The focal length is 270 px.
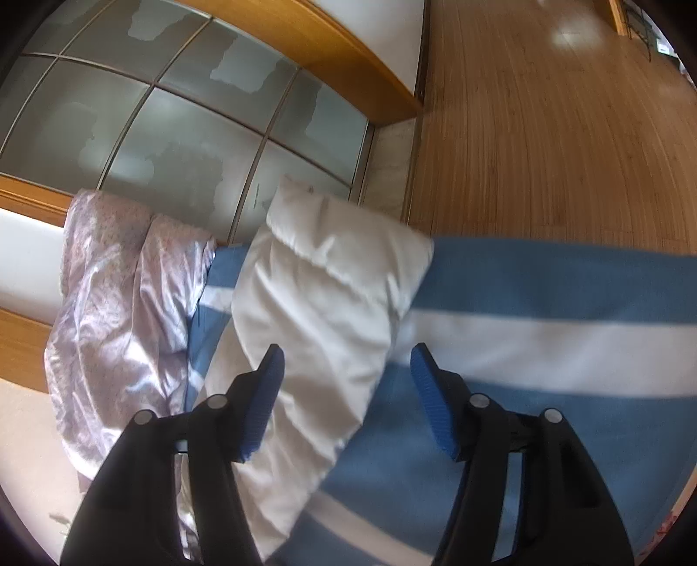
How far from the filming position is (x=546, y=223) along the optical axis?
60.4cm

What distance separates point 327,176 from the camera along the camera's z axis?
3.636ft

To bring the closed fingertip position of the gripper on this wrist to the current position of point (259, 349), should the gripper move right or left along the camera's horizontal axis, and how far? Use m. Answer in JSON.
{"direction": "left", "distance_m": 0.058}

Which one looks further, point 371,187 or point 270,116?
point 371,187

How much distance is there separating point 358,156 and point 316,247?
1.239m

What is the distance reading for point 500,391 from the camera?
0.291 ft

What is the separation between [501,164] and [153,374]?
3.541 feet

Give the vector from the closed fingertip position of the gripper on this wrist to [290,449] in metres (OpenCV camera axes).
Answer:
(-0.035, 0.062, 0.004)

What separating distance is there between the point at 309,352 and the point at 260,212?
0.888 meters

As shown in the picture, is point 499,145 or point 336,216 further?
point 499,145

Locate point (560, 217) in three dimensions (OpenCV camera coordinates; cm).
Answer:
(61.7, -19.1, 57.2)

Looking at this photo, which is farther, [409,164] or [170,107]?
[409,164]

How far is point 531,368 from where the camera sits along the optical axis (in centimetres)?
8.2

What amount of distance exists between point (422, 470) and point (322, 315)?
9.2cm

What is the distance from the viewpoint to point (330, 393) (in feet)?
0.419

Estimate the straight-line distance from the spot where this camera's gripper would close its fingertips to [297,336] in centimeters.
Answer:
3.2

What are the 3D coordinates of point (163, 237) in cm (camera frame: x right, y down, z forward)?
(-29.0, -7.2, 34.4)

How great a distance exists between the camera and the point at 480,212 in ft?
2.530

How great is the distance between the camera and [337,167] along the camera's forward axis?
1.140 m

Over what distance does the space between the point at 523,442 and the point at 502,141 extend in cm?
100.9

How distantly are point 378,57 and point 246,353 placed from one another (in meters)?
1.279

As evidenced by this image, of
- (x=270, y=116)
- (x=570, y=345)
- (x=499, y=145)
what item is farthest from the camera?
(x=270, y=116)

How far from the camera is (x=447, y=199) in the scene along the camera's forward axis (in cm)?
87.3

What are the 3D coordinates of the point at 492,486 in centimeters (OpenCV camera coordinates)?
(3.4, 4.8, 4.2)

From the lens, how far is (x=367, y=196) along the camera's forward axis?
1.161 m

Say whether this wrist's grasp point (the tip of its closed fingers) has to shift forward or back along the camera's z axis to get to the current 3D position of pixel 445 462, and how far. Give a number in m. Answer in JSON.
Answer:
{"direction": "back", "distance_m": 0.035}

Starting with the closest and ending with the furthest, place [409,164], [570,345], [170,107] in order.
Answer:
[570,345] → [170,107] → [409,164]
